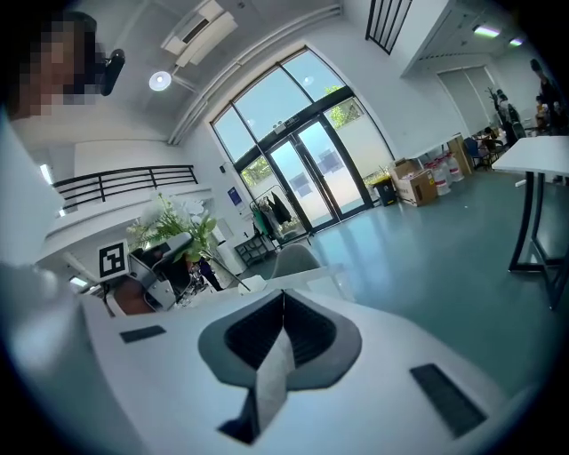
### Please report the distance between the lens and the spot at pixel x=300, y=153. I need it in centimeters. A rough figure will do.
300

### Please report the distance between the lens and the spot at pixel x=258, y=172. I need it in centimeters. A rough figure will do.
344

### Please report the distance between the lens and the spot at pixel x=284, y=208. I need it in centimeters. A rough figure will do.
296

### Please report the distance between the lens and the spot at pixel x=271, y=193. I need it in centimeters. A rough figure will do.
304

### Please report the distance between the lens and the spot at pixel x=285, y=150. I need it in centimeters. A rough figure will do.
308

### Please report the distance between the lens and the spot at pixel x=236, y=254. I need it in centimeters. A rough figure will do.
366

